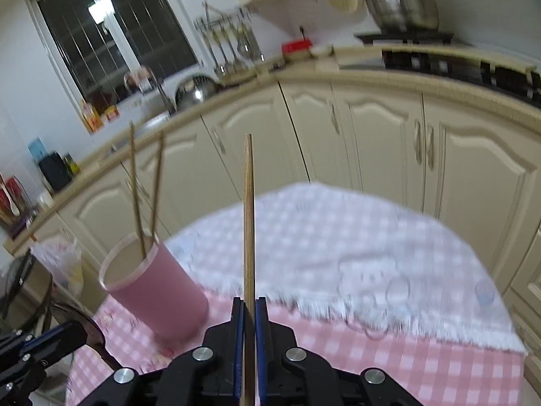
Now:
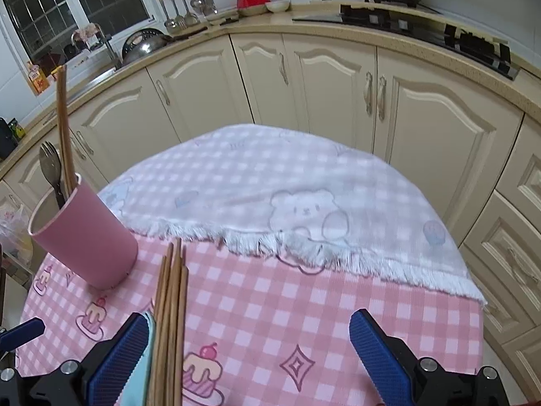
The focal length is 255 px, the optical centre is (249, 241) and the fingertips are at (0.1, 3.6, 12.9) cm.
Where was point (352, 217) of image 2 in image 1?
[413, 283]
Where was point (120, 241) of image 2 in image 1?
[192, 298]
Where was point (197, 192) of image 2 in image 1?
[267, 255]
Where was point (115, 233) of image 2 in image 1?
[189, 291]
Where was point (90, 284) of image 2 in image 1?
[157, 334]
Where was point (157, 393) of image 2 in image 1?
out of view
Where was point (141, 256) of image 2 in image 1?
[212, 313]
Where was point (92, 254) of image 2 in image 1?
[166, 311]
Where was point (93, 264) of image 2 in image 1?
[164, 318]
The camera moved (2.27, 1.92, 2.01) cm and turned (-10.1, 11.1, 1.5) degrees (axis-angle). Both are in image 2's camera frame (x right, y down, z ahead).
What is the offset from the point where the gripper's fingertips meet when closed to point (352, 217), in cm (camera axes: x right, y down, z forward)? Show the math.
In image 1: (413, 283)
Lens distortion: too large to triangulate
Depth ≈ 22.7 cm
Right of the camera ≈ 9.7 cm
Down from the camera ≈ -2.2 cm
From the fingertips = (right, down, depth) - fingertips = (9.7, -2.2, 22.7) - (0.1, 3.6, 12.9) = (9.6, -5.8, 9.8) cm
Is that point where the fingertips would close? no
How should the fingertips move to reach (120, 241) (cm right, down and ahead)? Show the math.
In image 1: (192, 298)
Lens distortion: too large to triangulate
Depth ≈ 24.7 cm
Right of the camera ≈ -13.8 cm
Down from the camera ≈ 0.0 cm
From the fingertips = (right, down, depth) - fingertips = (-13.8, 0.0, 24.7) - (0.1, 3.6, 12.9) = (-13.9, -3.6, 11.8) cm
Is that point where the fingertips would close? no
